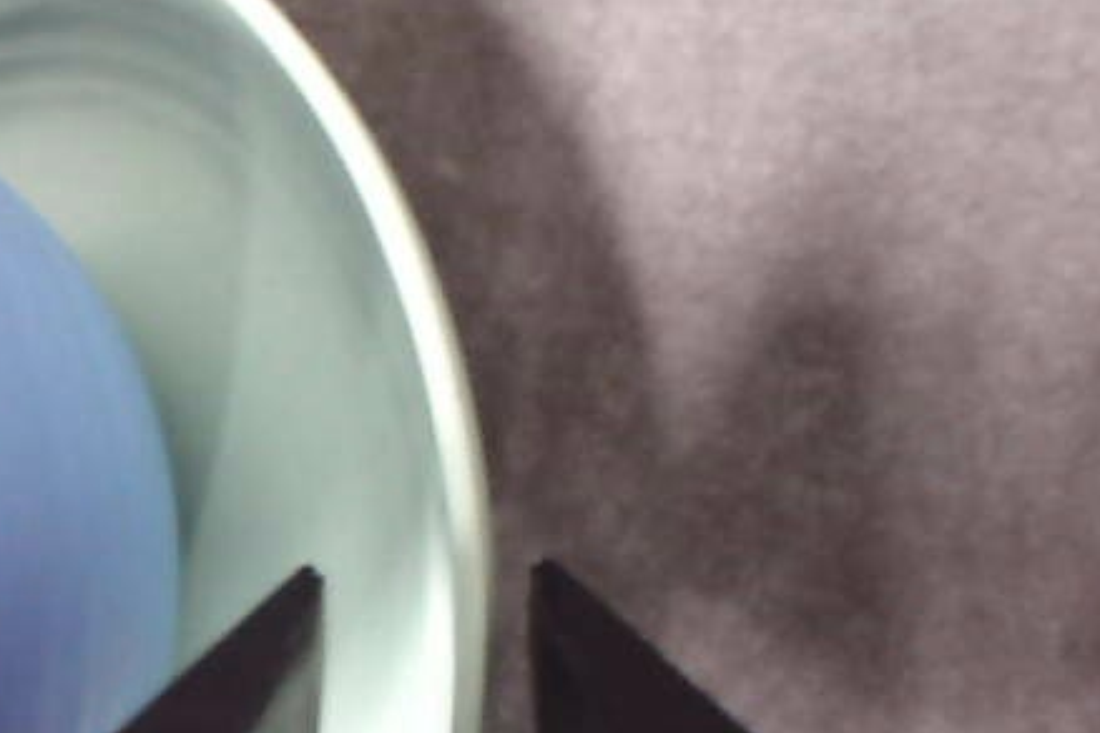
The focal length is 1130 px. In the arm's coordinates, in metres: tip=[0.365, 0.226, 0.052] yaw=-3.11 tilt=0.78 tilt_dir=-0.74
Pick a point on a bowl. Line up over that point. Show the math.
Bowl: at (26, 8)
Where the gripper would land: (464, 598)
Gap right in the image ≈ -0.069 m
Gap up in the image ≈ 0.082 m
Image right, in the arm's axes = (cos(yaw), sin(yaw)) = (cos(-3.11), sin(-3.11)) = (-1.000, -0.032)
Image up, in the arm's axes = (-sin(yaw), cos(yaw)) = (0.032, -1.000)
Move = gap right × image right + gap up × image up = -0.069 × (-1.000, -0.032) + 0.082 × (0.032, -1.000) = (0.072, -0.080) m
New position = tip + move = (0.365, 0.226) + (0.072, -0.080) = (0.437, 0.146) m
Distance to move = √(0.072² + (-0.080)²) = 0.108 m
Already lined up (within 0.02 m)? 0.108 ≥ 0.02, so no
